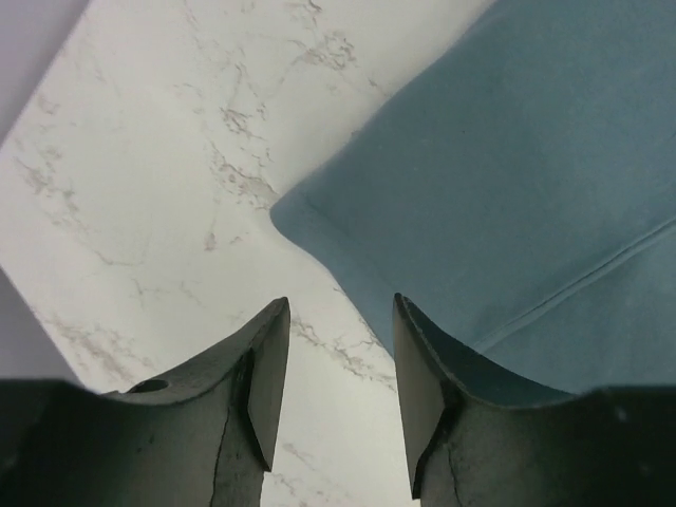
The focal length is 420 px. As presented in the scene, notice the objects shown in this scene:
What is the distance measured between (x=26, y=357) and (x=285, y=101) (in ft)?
1.050

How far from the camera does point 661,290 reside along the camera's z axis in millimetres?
179

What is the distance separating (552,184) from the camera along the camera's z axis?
18.4 cm

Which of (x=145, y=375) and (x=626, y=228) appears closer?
(x=626, y=228)

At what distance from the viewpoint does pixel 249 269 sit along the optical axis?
9.77 inches

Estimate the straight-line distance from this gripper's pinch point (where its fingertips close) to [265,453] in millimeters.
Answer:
56

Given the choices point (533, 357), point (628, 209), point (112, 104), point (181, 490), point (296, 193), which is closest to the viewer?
point (181, 490)

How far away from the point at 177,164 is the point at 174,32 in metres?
0.074

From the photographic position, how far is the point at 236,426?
80mm

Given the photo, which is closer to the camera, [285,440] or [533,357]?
[533,357]

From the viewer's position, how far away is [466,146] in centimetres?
19.3

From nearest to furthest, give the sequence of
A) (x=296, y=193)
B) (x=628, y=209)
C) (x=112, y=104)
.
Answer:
(x=628, y=209) → (x=296, y=193) → (x=112, y=104)

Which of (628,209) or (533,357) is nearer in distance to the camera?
(628,209)

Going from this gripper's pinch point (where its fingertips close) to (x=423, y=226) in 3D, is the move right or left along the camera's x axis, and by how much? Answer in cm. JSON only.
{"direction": "right", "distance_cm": 4.1}

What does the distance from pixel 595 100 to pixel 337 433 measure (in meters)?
0.220

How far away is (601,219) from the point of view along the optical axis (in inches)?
7.11

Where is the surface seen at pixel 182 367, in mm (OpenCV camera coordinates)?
(-34, 24, 87)

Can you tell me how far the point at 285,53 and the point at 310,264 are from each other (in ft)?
0.369

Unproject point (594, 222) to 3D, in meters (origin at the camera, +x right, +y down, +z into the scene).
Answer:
(0.111, -0.015, 0.182)

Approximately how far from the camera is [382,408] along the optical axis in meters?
0.237

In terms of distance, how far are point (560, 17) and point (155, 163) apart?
227mm

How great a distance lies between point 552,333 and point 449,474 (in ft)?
0.482

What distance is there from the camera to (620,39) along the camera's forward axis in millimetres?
165

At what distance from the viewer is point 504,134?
0.187 metres

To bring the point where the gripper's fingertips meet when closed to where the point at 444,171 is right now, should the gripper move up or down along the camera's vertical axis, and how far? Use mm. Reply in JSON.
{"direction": "up", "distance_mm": 59}

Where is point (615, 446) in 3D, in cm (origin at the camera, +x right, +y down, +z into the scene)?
(2.3, 1.6, 3.4)

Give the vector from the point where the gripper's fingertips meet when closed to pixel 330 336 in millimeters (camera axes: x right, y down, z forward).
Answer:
(-6, 28, 90)
